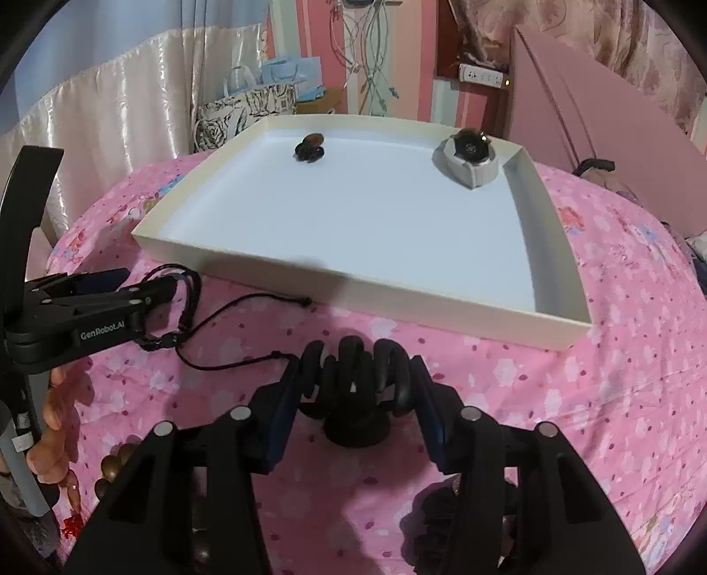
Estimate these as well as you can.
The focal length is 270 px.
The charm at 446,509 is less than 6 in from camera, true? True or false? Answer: true
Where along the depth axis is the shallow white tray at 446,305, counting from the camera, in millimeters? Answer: Maybe 127 mm.
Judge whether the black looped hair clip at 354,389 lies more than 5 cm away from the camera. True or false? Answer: true
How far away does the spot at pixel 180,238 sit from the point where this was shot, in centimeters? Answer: Close to 20.6 cm.
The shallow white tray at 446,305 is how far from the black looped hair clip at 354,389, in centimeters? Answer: Close to 6.2 cm.
